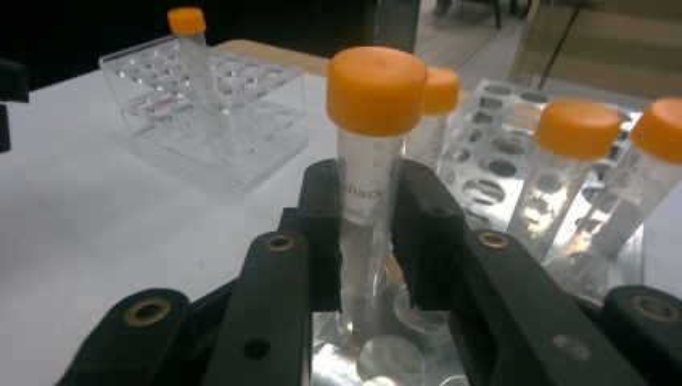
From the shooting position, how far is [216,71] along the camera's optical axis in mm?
280

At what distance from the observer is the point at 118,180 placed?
0.284 metres

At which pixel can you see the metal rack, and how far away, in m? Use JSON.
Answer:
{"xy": [497, 169], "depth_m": 0.173}

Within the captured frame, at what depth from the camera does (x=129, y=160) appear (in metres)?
0.306

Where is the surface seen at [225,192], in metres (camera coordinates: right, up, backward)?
(-0.090, 0.000, -0.274)

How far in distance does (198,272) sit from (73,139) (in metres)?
0.228

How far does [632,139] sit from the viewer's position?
11.2 centimetres

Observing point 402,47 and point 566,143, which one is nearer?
point 566,143

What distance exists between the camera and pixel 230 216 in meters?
0.254

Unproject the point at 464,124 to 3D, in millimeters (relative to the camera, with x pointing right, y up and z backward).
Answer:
(74, 41, -208)

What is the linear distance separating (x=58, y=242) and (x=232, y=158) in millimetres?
127

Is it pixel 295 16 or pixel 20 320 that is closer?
pixel 20 320

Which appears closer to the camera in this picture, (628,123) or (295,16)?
(628,123)

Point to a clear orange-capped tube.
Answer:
(370, 161)

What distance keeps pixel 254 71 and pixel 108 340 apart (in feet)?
0.861

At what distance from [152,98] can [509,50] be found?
2.795 metres

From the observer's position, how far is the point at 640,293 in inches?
2.37

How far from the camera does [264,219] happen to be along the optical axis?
0.252m

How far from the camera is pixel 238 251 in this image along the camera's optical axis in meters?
0.229
